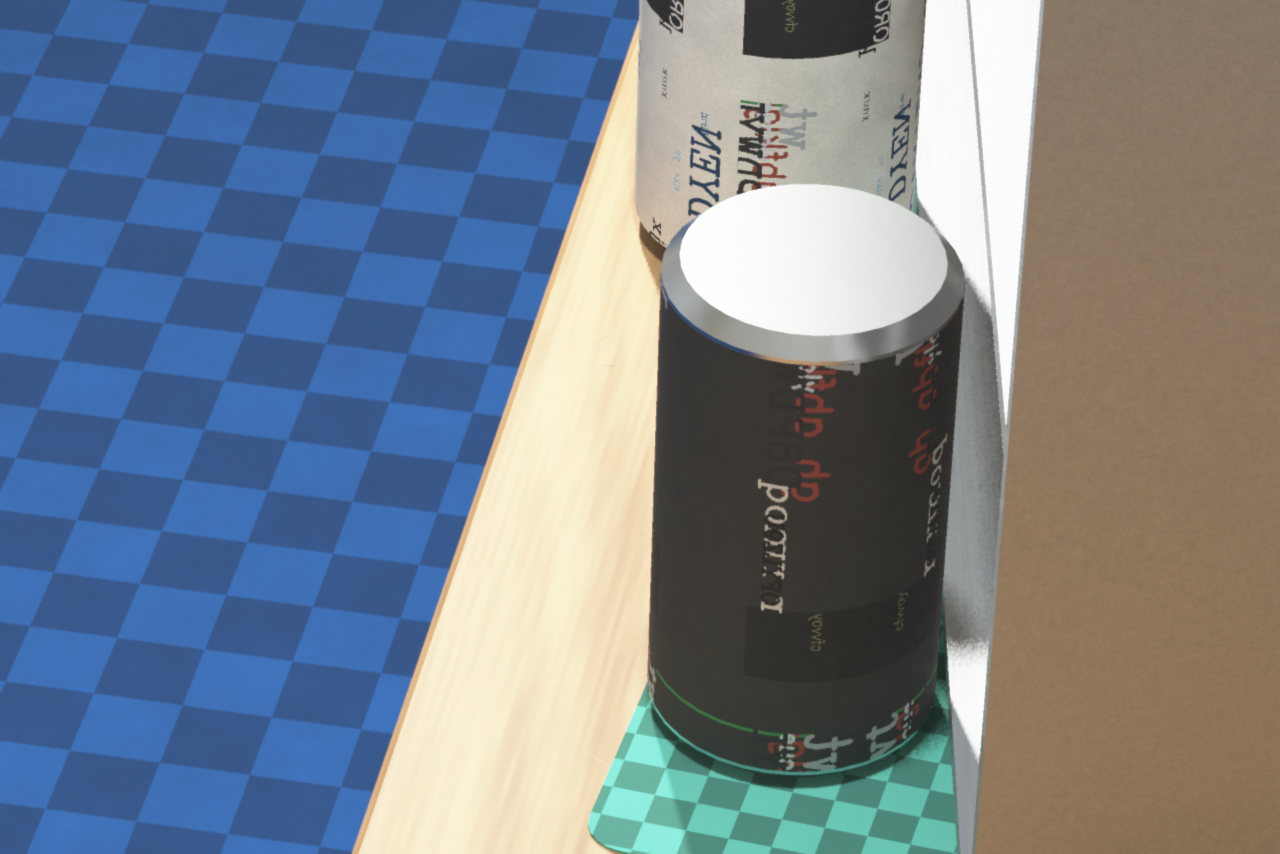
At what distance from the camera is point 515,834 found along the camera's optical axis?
3.958 ft

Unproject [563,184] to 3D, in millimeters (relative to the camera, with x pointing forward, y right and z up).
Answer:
(2911, -41, 130)

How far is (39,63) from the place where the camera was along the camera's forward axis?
299.5 cm

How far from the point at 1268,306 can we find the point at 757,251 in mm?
153

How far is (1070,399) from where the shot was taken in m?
1.073

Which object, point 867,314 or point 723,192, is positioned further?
point 723,192

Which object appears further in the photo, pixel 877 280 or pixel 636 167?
pixel 636 167

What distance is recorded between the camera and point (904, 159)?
4.507 ft

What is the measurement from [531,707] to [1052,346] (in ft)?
0.726

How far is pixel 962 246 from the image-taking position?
138.5cm

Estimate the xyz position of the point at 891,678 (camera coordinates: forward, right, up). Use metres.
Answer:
(1.211, 0.056, -0.056)

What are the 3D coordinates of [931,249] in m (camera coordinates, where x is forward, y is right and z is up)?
(1.179, 0.063, 0.039)

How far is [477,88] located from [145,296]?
0.266 metres

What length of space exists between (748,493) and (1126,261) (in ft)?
0.485

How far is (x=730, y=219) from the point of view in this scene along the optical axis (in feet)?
3.892

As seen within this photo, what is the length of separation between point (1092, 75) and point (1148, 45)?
0.040ft

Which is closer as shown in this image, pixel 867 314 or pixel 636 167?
pixel 867 314

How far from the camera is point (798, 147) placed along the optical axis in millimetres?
1349

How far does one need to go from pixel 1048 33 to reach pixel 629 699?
273 mm

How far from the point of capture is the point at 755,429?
45.83 inches

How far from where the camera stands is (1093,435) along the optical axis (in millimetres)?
1078
